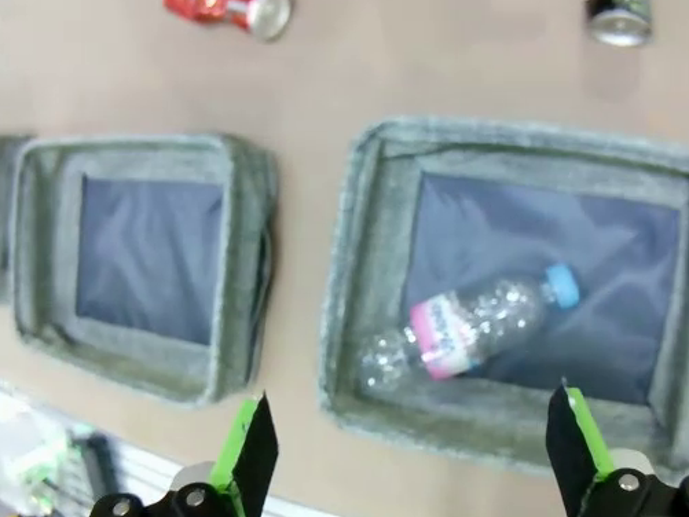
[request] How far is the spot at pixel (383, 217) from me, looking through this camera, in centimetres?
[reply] around 39.8 cm
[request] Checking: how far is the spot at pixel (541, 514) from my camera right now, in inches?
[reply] around 14.8 in
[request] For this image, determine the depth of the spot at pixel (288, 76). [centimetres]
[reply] around 43.9 cm
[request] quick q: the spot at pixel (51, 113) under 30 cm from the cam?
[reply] no
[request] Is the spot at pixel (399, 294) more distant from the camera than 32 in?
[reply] no
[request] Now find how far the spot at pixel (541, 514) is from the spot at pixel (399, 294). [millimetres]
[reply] around 231 mm
